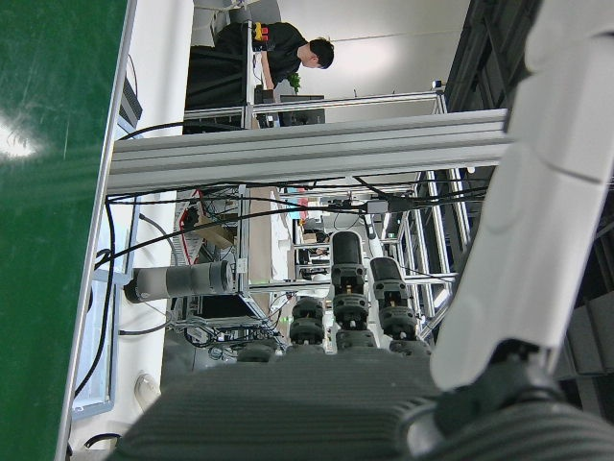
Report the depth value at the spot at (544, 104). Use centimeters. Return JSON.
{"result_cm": 8.8}

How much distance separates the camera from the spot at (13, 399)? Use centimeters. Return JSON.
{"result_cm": 24.9}

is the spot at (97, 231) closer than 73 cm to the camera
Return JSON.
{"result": true}

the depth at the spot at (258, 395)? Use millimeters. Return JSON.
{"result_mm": 96}

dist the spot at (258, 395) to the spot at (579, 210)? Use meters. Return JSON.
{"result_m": 0.074}

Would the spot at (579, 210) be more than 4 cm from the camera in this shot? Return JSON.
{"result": true}

